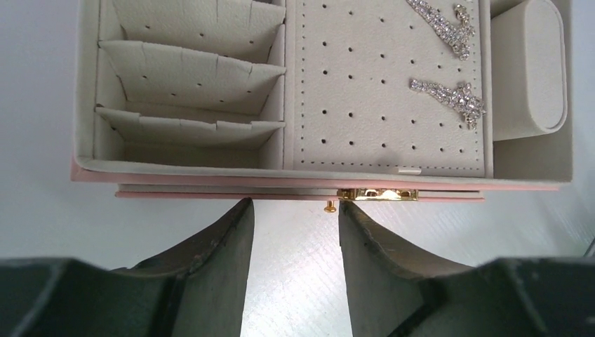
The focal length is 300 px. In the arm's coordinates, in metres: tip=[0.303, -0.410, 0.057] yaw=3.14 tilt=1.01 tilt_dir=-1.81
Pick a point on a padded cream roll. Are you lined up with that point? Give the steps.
Padded cream roll: at (527, 70)
Where the gripper would land if lowered straight down: (273, 203)
Offset right in the picture ≈ 0.106 m
Offset up in the picture ≈ 0.066 m
Picture right, in the arm's axes = (cos(yaw), sin(yaw)) = (cos(3.14), sin(3.14)) = (-1.000, 0.002)
Picture up, in the arm's axes = (-sin(yaw), cos(yaw)) = (-0.002, -1.000)
Move = offset right · picture right + offset up · picture up = 0.106 · (-1.000, 0.002) + 0.066 · (-0.002, -1.000) = (-0.106, -0.066) m
Goal = tip + move = (0.303, -0.410) + (-0.106, -0.066) = (0.197, -0.476) m
Distance to move = √((-0.106)² + (-0.066)²) = 0.125 m
Lined up (within 0.02 m)? 0.125 ≥ 0.02, so no
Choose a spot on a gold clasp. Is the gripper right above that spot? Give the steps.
Gold clasp: at (377, 194)
Where the gripper would land if lowered straight down: (273, 203)
Offset right in the picture ≈ 0.026 m
Offset up in the picture ≈ 0.005 m
Picture right, in the arm's axes = (cos(yaw), sin(yaw)) = (cos(3.14), sin(3.14)) = (-1.000, 0.002)
Picture up, in the arm's axes = (-sin(yaw), cos(yaw)) = (-0.002, -1.000)
Move = offset right · picture right + offset up · picture up = 0.026 · (-1.000, 0.002) + 0.005 · (-0.002, -1.000) = (-0.026, -0.005) m
Goal = tip + move = (0.303, -0.410) + (-0.026, -0.005) = (0.277, -0.415) m
Distance to move = √((-0.026)² + (-0.005)²) = 0.026 m
Lined up (within 0.02 m)? 0.026 ≥ 0.02, so no
